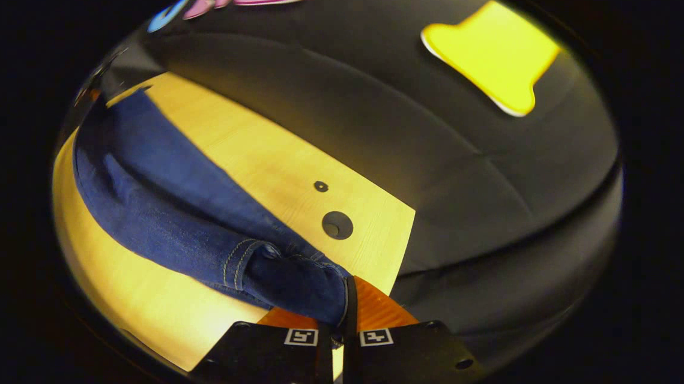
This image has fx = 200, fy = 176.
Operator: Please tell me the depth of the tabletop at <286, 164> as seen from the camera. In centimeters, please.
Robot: 43.6 centimeters
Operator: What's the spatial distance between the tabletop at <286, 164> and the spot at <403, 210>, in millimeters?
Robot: 337 millimeters
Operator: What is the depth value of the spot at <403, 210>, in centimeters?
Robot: 51.0 centimeters
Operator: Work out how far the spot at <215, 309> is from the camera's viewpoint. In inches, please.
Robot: 7.8 inches
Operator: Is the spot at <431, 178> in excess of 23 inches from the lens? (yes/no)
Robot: No
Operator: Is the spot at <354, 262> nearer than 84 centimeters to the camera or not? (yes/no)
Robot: Yes
